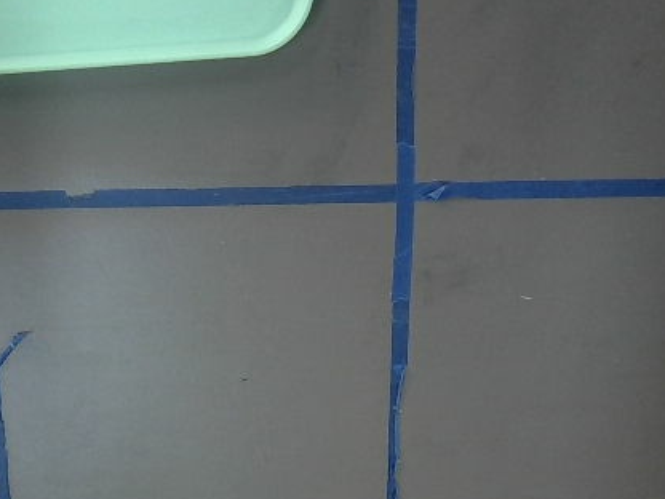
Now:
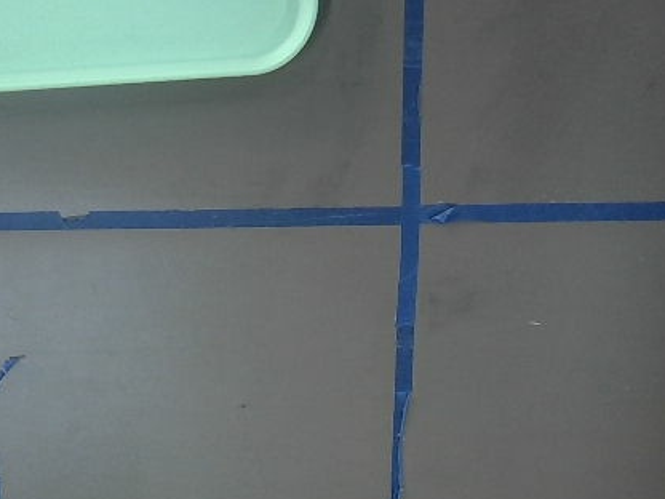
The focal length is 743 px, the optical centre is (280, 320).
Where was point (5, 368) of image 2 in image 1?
[13, 343]
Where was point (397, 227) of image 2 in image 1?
[392, 205]
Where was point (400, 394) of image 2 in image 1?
[396, 367]
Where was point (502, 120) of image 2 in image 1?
[494, 99]
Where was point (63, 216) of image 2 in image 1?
[69, 195]
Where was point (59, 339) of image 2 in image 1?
[66, 315]
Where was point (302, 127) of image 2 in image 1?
[300, 107]
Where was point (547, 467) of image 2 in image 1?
[540, 439]
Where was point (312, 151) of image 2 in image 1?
[310, 130]
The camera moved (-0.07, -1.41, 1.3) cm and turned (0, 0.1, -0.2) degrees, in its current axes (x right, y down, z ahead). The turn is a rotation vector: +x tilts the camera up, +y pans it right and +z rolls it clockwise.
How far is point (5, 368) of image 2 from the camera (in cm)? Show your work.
In image 1: (13, 343)
Lens distortion: small
With the camera's turn undone = (13, 343) rotated by (0, -0.1, 0.2) degrees = (11, 342)
Parallax in y = 342 − 368 = -26 px
Pixels from centre = 342 − 320 = 22 px
Depth = (focal length × move down − pixels from centre × move ahead) ÷ parallax = (743 × (-1.41) − 22 × 1.3) ÷ (-26) = (-1047.63 − 28.6) ÷ (-26) = -1076.23 ÷ (-26) = 41.4 cm
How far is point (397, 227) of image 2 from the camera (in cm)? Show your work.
In image 1: (392, 205)
Lens distortion: small
With the camera's turn undone = (392, 205) rotated by (0, -0.1, 0.2) degrees = (391, 205)
Parallax in y = 205 − 227 = -22 px
Pixels from centre = 205 − 320 = -115 px
Depth = (focal length × move down − pixels from centre × move ahead) ÷ parallax = (743 × (-1.41) − (-115) × 1.3) ÷ (-22) = (-1047.63 − (-149.5)) ÷ (-22) = -898.13 ÷ (-22) = 40.8 cm
